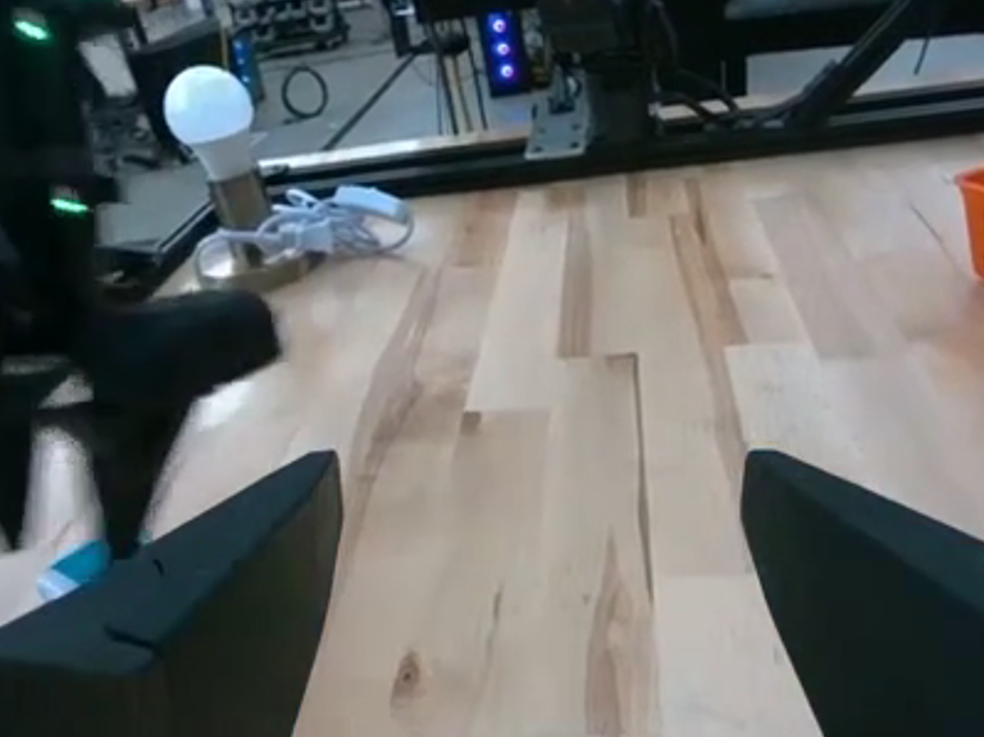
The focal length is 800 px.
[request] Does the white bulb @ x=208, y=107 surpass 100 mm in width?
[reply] no
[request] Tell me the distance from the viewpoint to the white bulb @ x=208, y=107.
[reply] Roughly 539 mm from the viewpoint.
